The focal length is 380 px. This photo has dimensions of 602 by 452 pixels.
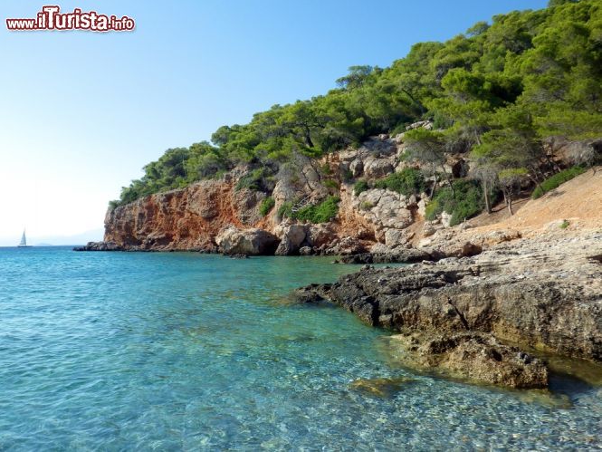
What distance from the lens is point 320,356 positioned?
7.42 meters

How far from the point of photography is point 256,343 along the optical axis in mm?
8338

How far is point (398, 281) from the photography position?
1119 centimetres

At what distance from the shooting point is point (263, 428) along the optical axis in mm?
4679

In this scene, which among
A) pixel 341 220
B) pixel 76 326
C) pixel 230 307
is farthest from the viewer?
pixel 341 220

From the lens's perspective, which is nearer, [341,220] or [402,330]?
[402,330]

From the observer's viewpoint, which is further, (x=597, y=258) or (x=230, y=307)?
(x=230, y=307)

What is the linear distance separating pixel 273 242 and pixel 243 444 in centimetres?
3568

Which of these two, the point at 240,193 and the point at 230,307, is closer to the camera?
the point at 230,307

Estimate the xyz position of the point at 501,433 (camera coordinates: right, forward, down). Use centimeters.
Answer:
(235, 441, 242)

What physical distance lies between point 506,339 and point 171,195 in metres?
52.8

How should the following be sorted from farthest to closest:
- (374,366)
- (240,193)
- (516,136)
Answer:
(240,193) > (516,136) > (374,366)

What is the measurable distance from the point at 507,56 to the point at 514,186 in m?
13.3

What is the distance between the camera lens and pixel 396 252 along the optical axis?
25.9m

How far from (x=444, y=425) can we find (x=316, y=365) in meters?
2.69

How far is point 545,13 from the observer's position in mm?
38752

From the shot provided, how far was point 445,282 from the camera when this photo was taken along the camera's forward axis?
1065 cm

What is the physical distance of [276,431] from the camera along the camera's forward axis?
4624 mm

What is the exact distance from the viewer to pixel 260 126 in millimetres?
49912

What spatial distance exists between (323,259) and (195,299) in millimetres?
17374

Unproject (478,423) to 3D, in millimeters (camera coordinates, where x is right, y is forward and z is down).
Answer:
(2189, 4655, 2434)

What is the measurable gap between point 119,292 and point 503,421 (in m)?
16.4

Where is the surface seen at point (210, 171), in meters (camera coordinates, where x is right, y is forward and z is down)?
(-13.11, 54.50, -7.87)
